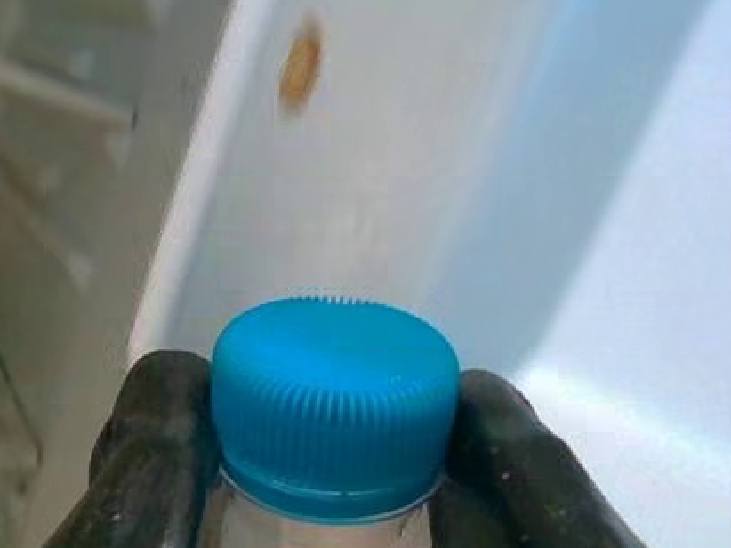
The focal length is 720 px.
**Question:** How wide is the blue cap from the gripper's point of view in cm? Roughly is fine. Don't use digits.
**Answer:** three centimetres

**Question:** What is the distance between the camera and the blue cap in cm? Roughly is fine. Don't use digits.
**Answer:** eight centimetres

